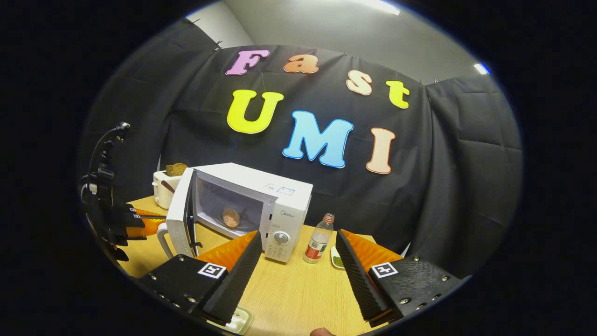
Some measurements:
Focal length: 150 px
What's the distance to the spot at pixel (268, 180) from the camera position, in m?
0.552 meters
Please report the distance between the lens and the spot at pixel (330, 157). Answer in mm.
804 millimeters
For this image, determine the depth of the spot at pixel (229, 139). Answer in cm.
82.0 centimeters
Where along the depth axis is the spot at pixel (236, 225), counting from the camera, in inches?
19.0 inches
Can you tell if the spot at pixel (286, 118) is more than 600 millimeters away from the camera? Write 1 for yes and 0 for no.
1
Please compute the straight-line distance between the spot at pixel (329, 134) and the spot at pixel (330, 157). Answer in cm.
15.2 centimeters
